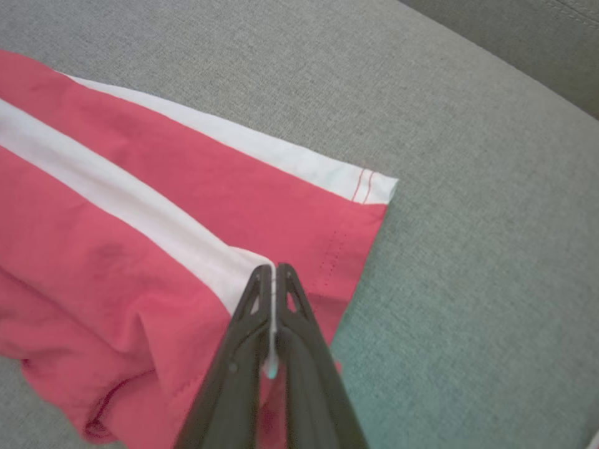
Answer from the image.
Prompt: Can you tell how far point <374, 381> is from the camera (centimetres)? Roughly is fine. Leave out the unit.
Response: 14

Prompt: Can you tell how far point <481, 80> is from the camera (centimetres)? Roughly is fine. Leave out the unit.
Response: 21

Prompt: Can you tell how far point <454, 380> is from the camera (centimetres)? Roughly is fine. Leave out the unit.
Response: 14

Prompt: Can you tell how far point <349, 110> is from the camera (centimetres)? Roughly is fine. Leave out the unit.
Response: 18

